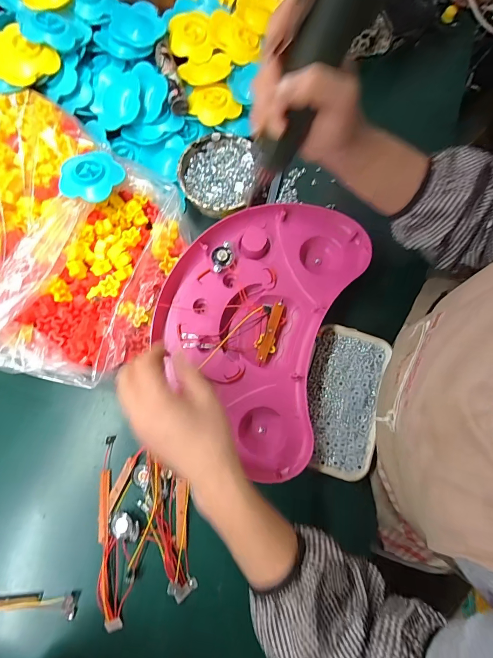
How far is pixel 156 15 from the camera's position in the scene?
0.525 m

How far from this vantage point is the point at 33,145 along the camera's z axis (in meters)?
0.461

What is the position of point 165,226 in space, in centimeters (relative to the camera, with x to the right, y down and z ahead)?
(-11.0, -13.6, 45.8)

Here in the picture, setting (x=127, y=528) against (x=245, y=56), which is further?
(x=245, y=56)

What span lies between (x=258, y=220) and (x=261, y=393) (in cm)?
22.3

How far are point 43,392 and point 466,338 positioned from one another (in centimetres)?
46.6

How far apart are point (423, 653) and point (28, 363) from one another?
44.8 centimetres

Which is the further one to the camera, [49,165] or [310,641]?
[49,165]

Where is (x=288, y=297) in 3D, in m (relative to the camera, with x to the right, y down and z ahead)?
(0.053, -0.039, 0.440)

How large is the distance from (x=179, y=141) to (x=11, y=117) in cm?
22.3

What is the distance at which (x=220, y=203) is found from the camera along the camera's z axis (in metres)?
0.467

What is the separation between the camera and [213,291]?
0.437 metres

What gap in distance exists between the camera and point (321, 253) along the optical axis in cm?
46.8

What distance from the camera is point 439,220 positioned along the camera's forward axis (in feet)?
1.220

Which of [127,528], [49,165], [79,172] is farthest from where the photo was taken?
[49,165]

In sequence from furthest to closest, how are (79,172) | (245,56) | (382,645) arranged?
(245,56) → (79,172) → (382,645)

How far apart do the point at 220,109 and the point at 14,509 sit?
1.969 feet

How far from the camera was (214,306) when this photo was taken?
1.417 feet

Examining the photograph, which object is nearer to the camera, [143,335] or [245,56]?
[143,335]

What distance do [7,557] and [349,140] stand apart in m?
0.580

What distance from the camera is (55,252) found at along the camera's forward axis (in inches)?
16.21

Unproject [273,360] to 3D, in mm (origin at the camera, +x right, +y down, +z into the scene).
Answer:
(34, 40, 427)

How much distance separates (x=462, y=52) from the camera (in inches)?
24.01
